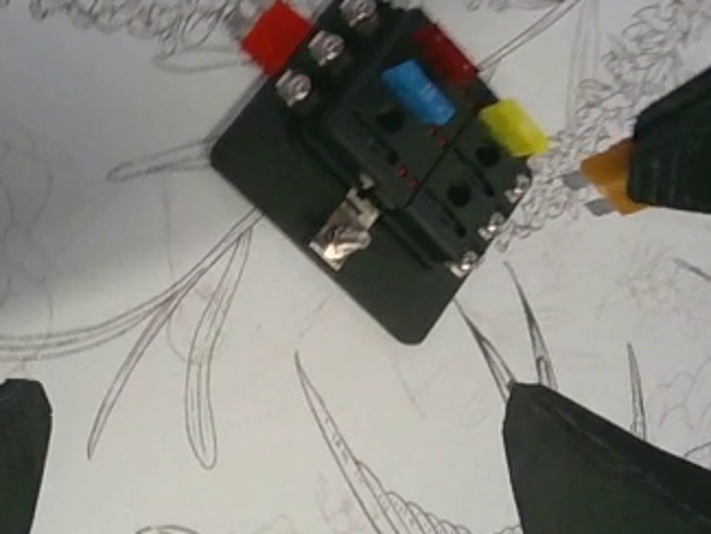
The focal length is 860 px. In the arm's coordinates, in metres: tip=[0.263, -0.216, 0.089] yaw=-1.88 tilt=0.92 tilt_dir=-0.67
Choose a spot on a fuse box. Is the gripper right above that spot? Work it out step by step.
Fuse box: pixel (386, 160)
Going straight down, the gripper lands at: (127, 353)
Offset right in the image ~ 0.065 m
Offset up in the image ~ 0.051 m
Image right, in the arm's axes = (cos(yaw), sin(yaw)) = (cos(-1.88), sin(-1.88)) = (-0.304, -0.953)
Image up, in the arm's axes = (-sin(yaw), cos(yaw)) = (0.953, -0.304)
Move = offset right * image right + offset up * image up = 0.065 * (-0.304, -0.953) + 0.051 * (0.953, -0.304) = (0.029, -0.077) m
Target = tip + move = (0.263, -0.216) + (0.029, -0.077) = (0.292, -0.293) m
Distance to move = sqrt(0.029**2 + (-0.077)**2) = 0.082 m
Lined up (within 0.02 m)? 0.082 >= 0.02, so no
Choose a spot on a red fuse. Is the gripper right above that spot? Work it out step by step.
Red fuse: pixel (278, 31)
Going straight down, the gripper lands at: (127, 353)
Offset right in the image ~ 0.041 m
Offset up in the image ~ 0.088 m
Image right, in the arm's axes = (cos(yaw), sin(yaw)) = (cos(-1.88), sin(-1.88)) = (-0.304, -0.953)
Image up, in the arm's axes = (-sin(yaw), cos(yaw)) = (0.953, -0.304)
Move = offset right * image right + offset up * image up = 0.041 * (-0.304, -0.953) + 0.088 * (0.953, -0.304) = (0.071, -0.066) m
Target = tip + move = (0.263, -0.216) + (0.071, -0.066) = (0.334, -0.282) m
Distance to move = sqrt(0.071**2 + (-0.066)**2) = 0.097 m
Lined up (within 0.02 m)? 0.097 >= 0.02, so no
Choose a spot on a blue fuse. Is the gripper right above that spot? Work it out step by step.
Blue fuse: pixel (405, 79)
Going straight down, the gripper lands at: (127, 353)
Offset right in the image ~ 0.065 m
Offset up in the image ~ 0.071 m
Image right, in the arm's axes = (cos(yaw), sin(yaw)) = (cos(-1.88), sin(-1.88)) = (-0.304, -0.953)
Image up, in the arm's axes = (-sin(yaw), cos(yaw)) = (0.953, -0.304)
Move = offset right * image right + offset up * image up = 0.065 * (-0.304, -0.953) + 0.071 * (0.953, -0.304) = (0.048, -0.084) m
Target = tip + move = (0.263, -0.216) + (0.048, -0.084) = (0.311, -0.300) m
Distance to move = sqrt(0.048**2 + (-0.084)**2) = 0.097 m
Lined up (within 0.02 m)? 0.097 >= 0.02, so no
